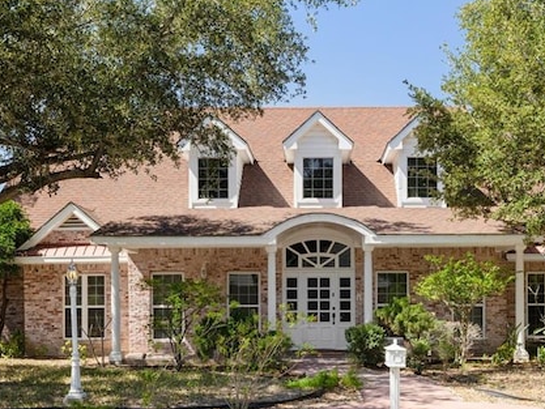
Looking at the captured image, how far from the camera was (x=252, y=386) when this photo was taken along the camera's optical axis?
11525mm

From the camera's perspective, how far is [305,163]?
19.2 m

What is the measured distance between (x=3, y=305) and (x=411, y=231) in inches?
447

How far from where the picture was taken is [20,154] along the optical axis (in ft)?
48.9

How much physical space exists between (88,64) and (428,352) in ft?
31.0

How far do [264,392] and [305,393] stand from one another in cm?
79

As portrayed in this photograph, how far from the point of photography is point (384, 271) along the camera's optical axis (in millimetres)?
18170

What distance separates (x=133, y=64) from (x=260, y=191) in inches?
320

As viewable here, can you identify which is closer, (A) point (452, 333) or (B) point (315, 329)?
(A) point (452, 333)

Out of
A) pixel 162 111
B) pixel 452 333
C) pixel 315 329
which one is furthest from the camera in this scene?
pixel 315 329

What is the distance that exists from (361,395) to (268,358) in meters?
1.88

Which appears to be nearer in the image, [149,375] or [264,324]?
[149,375]

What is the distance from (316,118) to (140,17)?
7626 millimetres

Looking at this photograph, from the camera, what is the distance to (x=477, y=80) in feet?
47.9

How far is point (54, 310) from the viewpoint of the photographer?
61.7 ft

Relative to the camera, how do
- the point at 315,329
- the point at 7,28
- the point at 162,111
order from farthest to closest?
the point at 315,329, the point at 162,111, the point at 7,28

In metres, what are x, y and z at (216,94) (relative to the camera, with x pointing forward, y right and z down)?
(13.90, -1.14, -2.25)

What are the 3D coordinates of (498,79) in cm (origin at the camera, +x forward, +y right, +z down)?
(1273, 435, -242)

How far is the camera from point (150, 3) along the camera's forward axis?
12.5 metres

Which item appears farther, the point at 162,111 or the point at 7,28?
the point at 162,111

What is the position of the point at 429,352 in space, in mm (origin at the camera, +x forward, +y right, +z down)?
(15340, 3660, 3448)

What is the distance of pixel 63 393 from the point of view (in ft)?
40.7

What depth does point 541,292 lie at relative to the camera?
1834cm
